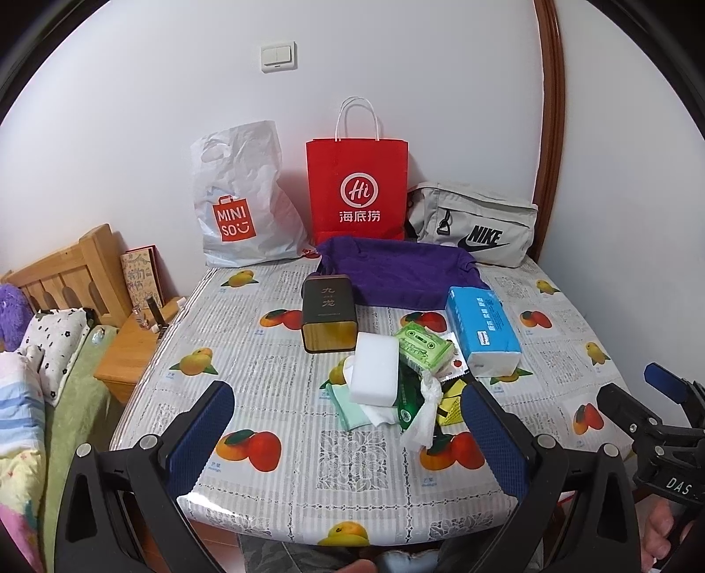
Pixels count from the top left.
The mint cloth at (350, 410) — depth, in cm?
Depth: 32.5 cm.
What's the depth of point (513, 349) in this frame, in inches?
About 13.1 in.
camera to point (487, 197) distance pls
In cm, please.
Depth: 57.4 cm.
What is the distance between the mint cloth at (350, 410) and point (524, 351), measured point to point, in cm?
About 31.9 cm apart.
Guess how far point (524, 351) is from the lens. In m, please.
About 0.398 m.
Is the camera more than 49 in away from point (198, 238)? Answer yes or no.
no
